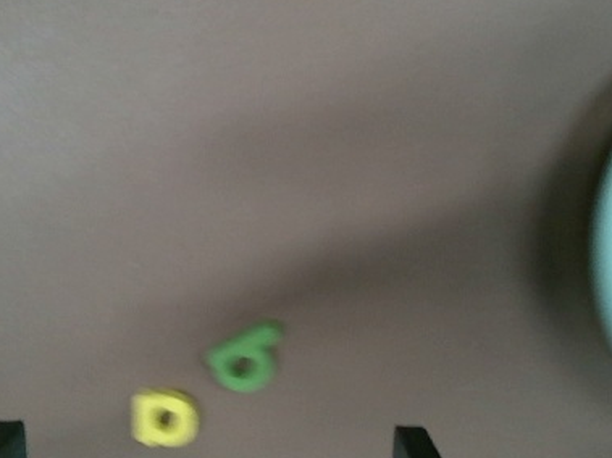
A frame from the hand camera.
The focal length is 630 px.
Input: Would it be wrong to say the yellow neighbour is in the left half of the picture?
Output: no
Input: Which way does the yellow neighbour travel if it's shoved outward, away from the photo's middle, left or right?
Output: left
